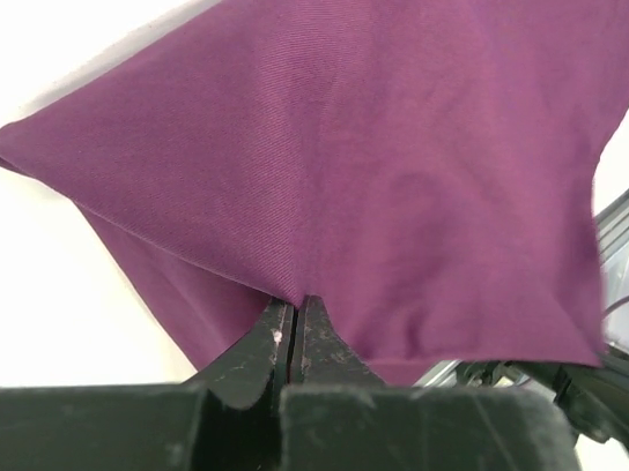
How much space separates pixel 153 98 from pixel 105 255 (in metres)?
0.087

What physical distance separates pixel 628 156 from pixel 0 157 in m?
0.630

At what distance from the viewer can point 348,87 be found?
0.178m

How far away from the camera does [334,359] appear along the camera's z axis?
0.088 metres

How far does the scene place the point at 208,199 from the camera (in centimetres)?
13.6

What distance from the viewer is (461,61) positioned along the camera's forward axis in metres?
0.218

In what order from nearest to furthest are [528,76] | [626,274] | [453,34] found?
[453,34], [528,76], [626,274]

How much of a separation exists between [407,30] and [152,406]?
0.194 m

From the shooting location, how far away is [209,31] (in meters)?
0.147

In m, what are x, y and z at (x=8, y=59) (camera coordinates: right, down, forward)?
(-0.102, -0.059, 0.151)

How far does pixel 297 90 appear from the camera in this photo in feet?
0.514

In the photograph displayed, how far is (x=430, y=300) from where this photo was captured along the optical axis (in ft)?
0.745

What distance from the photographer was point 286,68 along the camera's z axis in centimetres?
15.2

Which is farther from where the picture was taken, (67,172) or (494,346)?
(494,346)

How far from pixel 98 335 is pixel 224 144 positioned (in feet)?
0.403

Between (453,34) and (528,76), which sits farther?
(528,76)

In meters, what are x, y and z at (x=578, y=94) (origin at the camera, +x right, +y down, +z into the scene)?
(0.210, -0.112, 0.358)

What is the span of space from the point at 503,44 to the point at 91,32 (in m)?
0.211

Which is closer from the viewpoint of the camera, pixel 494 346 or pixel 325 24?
pixel 325 24

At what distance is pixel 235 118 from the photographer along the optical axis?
14.3 centimetres

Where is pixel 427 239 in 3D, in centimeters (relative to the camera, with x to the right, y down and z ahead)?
(5.7, 0.2, 22.9)

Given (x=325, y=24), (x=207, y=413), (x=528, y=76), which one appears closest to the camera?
(x=207, y=413)

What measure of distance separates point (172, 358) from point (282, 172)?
0.455ft
